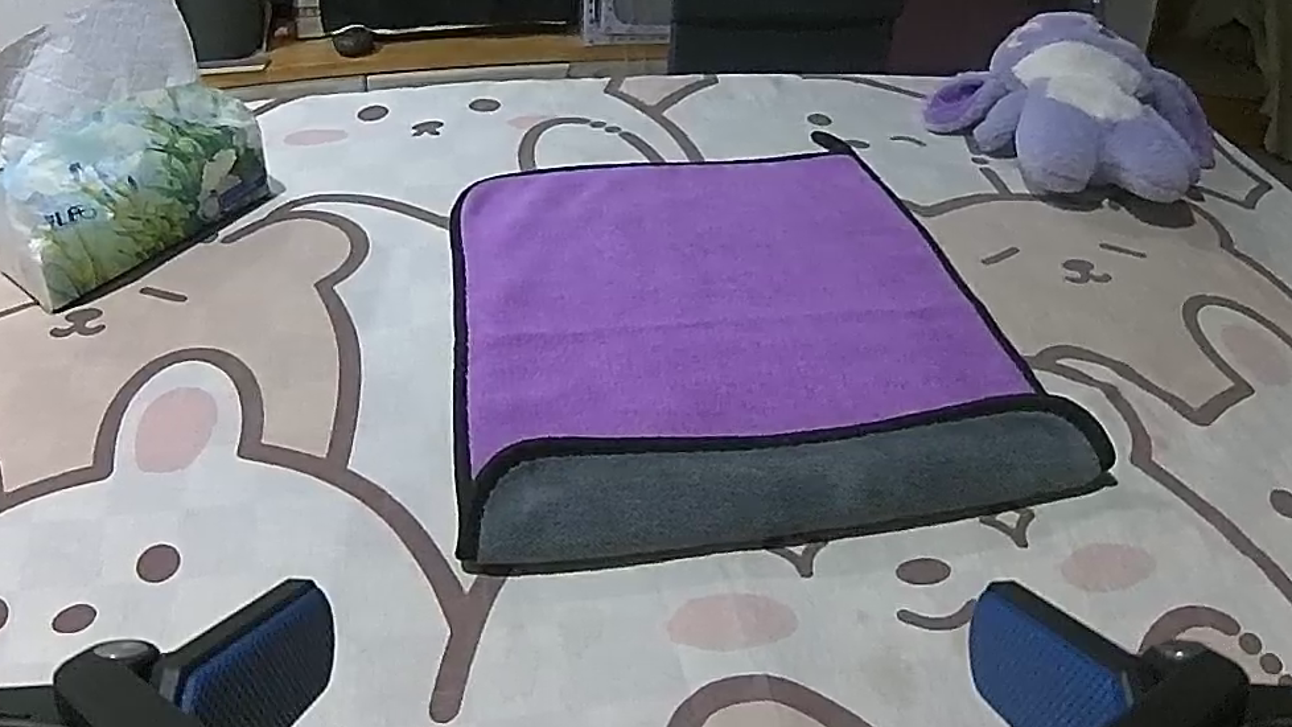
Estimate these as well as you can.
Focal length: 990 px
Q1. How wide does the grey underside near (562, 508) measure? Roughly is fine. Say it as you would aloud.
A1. Four centimetres

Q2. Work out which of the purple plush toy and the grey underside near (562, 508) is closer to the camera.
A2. The grey underside

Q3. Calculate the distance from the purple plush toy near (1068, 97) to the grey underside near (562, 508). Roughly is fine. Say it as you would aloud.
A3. Fifty-one centimetres

